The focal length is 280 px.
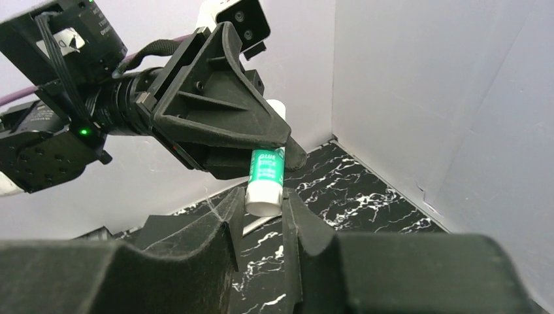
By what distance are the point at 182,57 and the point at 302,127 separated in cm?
71.9

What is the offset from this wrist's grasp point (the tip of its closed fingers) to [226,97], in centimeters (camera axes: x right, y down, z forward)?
(-2.6, -5.8, 3.7)

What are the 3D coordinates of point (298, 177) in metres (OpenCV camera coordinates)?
(0.061, 0.052, 0.831)

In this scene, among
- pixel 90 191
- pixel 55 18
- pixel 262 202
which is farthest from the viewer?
pixel 90 191

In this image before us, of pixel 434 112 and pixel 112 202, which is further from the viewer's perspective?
pixel 112 202

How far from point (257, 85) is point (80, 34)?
13.6 cm

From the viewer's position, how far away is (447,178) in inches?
24.97

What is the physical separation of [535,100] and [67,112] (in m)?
0.621

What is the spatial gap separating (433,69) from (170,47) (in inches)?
21.13

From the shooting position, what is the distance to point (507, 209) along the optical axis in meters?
0.536

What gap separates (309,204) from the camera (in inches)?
29.49

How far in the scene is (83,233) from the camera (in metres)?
0.721

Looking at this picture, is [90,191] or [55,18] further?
[90,191]

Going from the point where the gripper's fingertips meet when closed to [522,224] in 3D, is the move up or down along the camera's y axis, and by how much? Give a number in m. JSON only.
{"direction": "down", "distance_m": 0.102}

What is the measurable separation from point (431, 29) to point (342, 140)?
44.6 centimetres

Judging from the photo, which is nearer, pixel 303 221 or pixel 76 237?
pixel 303 221

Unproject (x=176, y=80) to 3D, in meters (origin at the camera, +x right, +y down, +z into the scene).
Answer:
(-0.067, -0.052, 0.185)

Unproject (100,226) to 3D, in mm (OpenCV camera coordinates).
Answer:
(-463, 173, 736)

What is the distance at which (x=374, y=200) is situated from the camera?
74.1 centimetres

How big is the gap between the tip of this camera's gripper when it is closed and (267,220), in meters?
0.582

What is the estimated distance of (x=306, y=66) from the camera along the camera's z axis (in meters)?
0.784

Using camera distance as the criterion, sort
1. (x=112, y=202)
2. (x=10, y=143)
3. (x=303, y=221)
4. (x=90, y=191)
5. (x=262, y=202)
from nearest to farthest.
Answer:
(x=303, y=221)
(x=262, y=202)
(x=10, y=143)
(x=90, y=191)
(x=112, y=202)

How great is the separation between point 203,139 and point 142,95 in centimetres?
5.0

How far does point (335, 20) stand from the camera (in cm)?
74.9

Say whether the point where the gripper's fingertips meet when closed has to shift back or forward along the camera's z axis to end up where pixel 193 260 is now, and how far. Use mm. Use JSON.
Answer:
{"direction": "back", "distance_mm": 83}

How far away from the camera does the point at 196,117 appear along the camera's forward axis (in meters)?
0.184

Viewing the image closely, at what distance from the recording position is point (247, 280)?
0.605m
